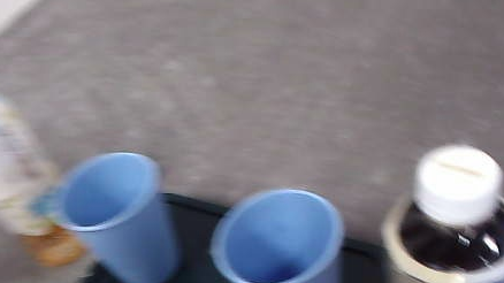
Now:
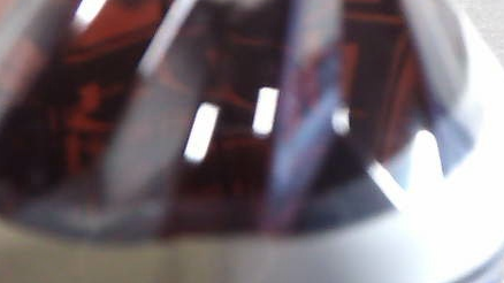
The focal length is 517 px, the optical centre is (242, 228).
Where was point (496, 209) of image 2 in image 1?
out of view
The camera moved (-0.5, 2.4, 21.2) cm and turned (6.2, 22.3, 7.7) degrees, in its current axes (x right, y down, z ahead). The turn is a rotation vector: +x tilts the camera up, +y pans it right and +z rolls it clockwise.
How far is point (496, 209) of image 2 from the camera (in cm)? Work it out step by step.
Same point in image 1: out of view, so can't triangulate
Depth by eye ≈ 27.3 cm
